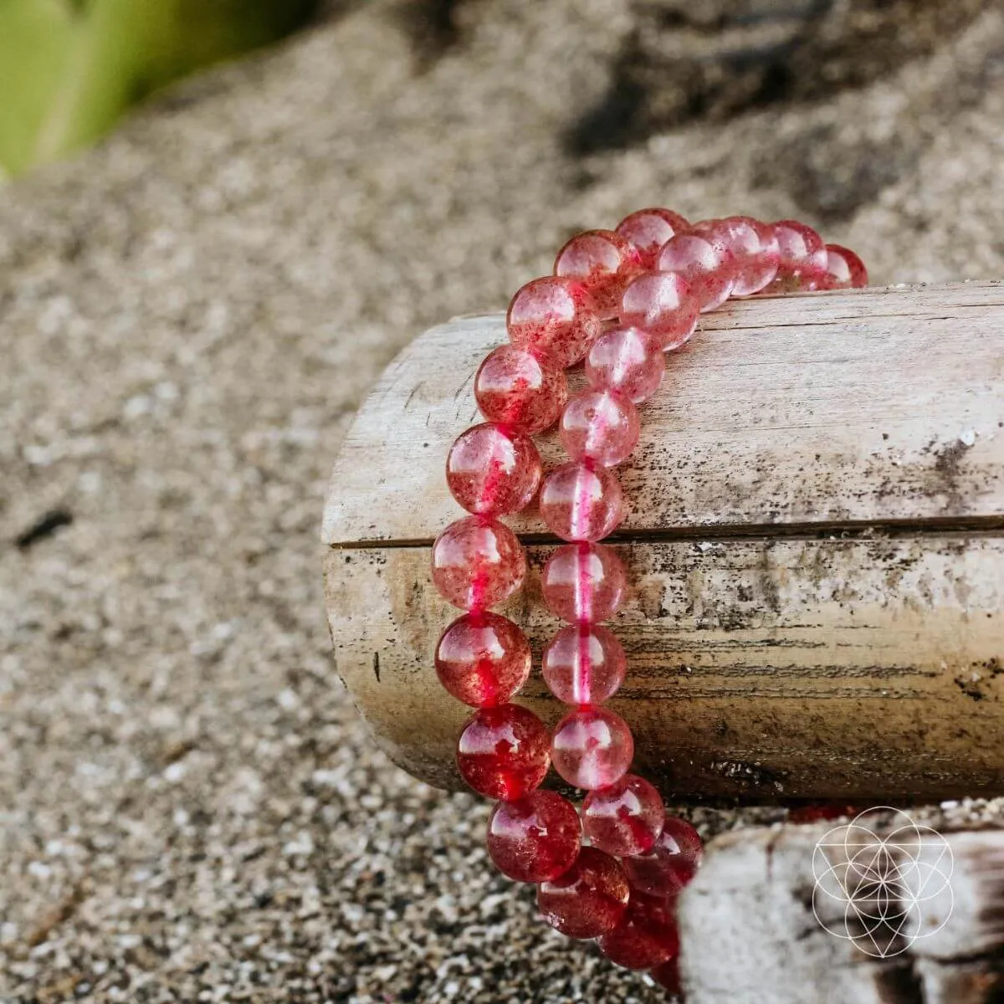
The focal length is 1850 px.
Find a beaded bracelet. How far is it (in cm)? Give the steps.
Location: (588, 576)
Edges: (546, 919), (631, 215)
Size in the image = sqrt((631 - 546)**2 + (919 - 215)**2) = 709 px
Real size ~ 6.0 cm
Depth = focal length * real size / size in the image = 1850 * 6.0 / 709 = 15.7 cm
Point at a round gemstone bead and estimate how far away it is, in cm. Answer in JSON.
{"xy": [534, 837], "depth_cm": 15.7}
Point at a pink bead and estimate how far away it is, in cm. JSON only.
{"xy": [482, 658], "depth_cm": 15.3}
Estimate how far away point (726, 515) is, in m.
0.150
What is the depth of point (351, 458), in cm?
16.5
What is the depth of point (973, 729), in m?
0.149
